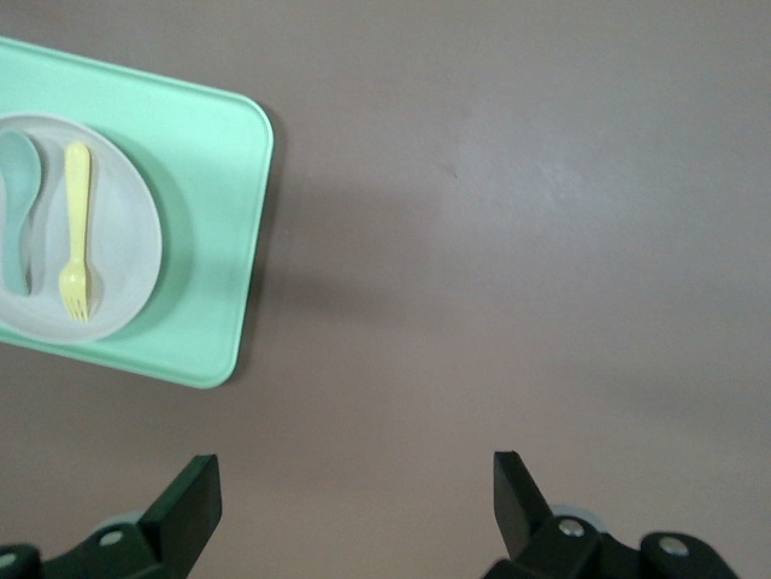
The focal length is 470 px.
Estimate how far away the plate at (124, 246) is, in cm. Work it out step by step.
Actual size: about 19.7 cm
Edges: (81, 124), (81, 340)
Apparent size = 340 - 124 = 216 px
Distance from the camera = focal length * actual size / apparent size = 470 * 19.7 / 216 = 42.9 cm
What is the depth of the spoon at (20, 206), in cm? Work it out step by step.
Actual size: about 14.7 cm
Edges: (20, 132), (20, 293)
Apparent size = 293 - 132 = 161 px
Distance from the camera = focal length * actual size / apparent size = 470 * 14.7 / 161 = 42.9 cm
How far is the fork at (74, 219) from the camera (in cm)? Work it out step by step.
Actual size: about 16.1 cm
Edges: (73, 318), (75, 141)
Apparent size = sqrt((75 - 73)^2 + (318 - 141)^2) = 177 px
Distance from the camera = focal length * actual size / apparent size = 470 * 16.1 / 177 = 42.8 cm
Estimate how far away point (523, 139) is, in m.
0.39
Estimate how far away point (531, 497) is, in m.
0.12
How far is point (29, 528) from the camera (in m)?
0.50
